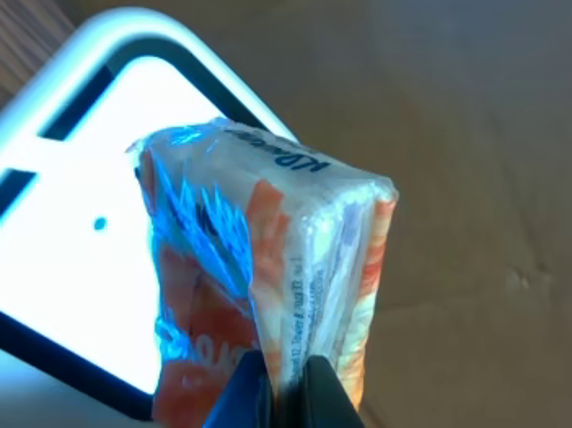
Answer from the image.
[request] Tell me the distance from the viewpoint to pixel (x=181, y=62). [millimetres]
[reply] 142
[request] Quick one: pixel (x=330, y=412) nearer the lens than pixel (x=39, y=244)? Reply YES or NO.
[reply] YES
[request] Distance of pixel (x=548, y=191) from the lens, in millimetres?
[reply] 189
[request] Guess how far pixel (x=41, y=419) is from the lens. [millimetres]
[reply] 125
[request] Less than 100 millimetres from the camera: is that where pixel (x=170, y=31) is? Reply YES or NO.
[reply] NO
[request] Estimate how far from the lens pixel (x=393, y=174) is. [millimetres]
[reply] 213
